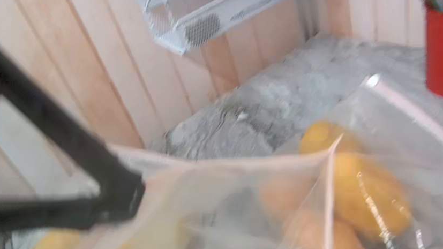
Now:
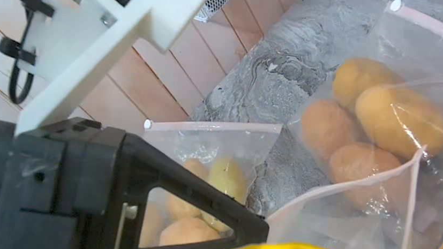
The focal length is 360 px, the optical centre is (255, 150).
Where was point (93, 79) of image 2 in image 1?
moved
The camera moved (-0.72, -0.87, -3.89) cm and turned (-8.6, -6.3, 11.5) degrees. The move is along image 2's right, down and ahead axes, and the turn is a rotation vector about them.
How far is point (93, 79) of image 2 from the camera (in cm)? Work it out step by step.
Match in image 1: it moved, so can't triangulate
Depth by eye ≈ 13.6 cm
